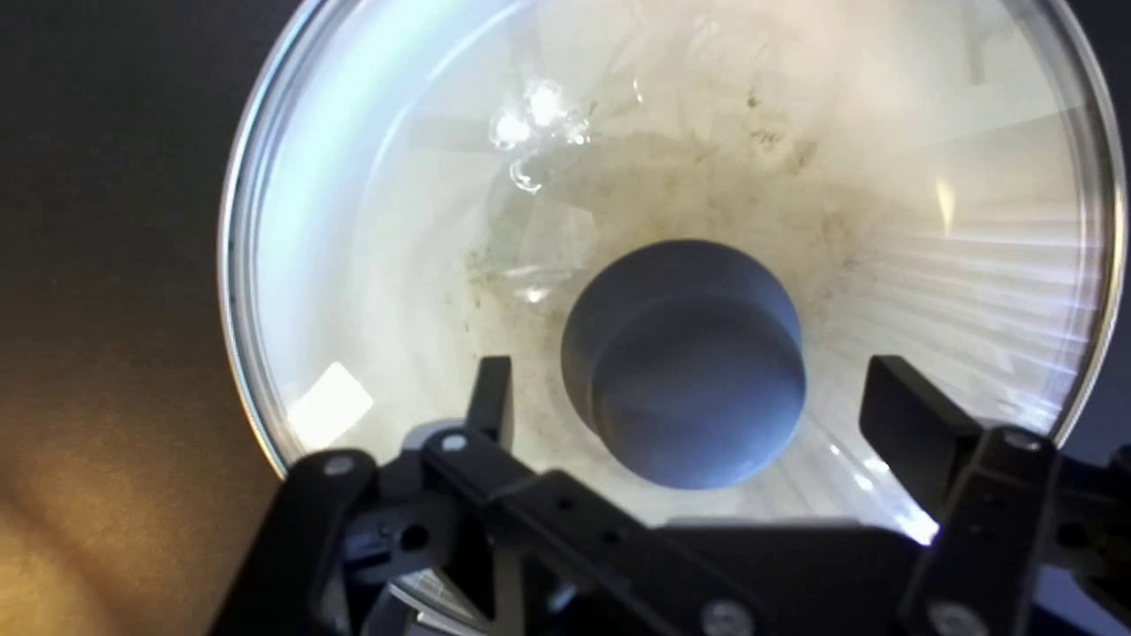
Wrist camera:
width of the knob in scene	6.1 cm.
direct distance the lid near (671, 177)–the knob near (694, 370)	12.5 cm.
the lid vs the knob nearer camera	The knob.
